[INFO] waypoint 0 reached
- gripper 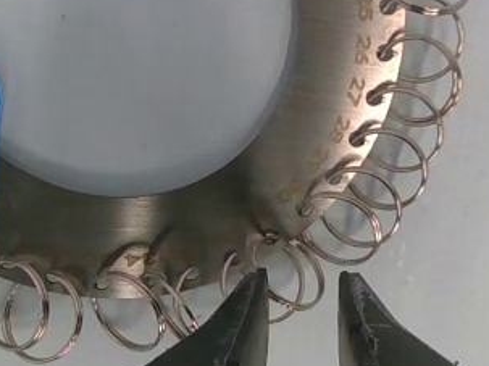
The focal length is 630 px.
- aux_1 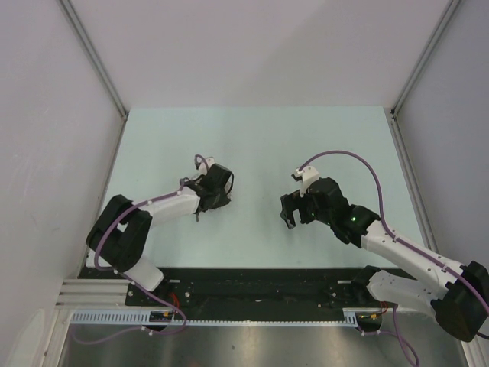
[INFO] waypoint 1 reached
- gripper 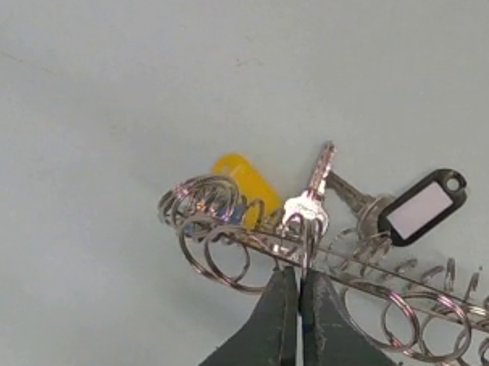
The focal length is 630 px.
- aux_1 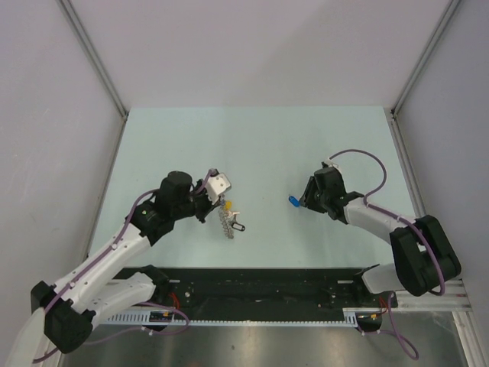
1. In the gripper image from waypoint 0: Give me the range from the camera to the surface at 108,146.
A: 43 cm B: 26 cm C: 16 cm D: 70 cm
C: 16 cm
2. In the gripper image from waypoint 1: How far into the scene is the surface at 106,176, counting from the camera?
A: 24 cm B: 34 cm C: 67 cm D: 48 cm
B: 34 cm
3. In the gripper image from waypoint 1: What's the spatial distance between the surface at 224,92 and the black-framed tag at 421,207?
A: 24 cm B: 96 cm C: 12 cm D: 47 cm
C: 12 cm
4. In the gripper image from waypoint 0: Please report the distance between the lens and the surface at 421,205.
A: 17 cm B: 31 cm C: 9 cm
A: 17 cm
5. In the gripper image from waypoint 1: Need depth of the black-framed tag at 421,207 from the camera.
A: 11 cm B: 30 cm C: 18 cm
B: 30 cm
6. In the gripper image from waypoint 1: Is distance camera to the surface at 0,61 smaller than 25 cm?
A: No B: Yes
A: No
